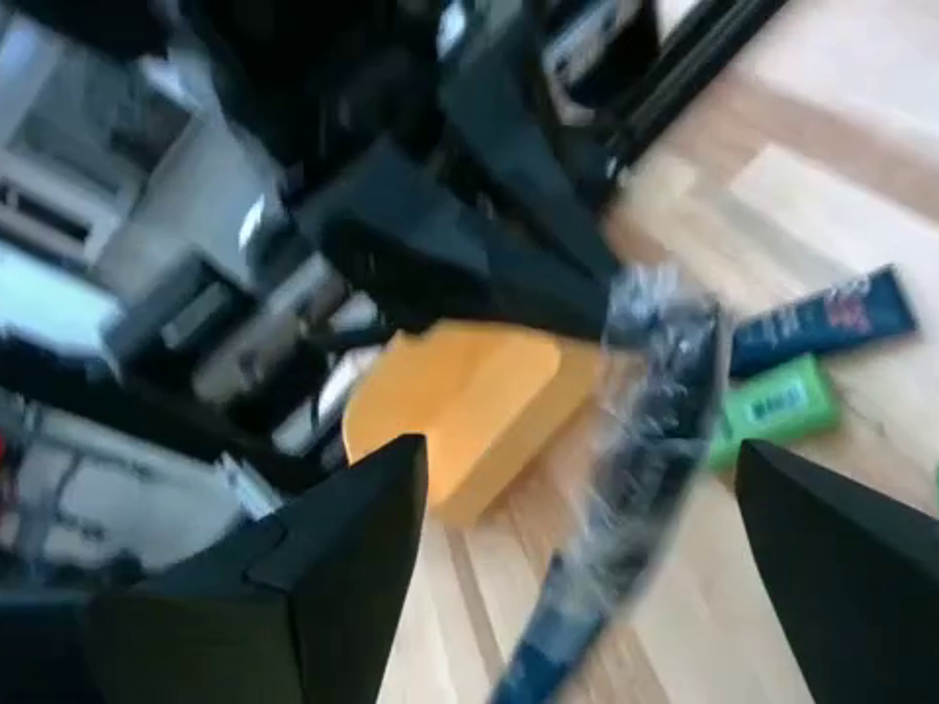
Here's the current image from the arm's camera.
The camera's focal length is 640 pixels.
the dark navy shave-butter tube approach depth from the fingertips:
0.22 m
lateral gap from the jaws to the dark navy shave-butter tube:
right: 0.16 m
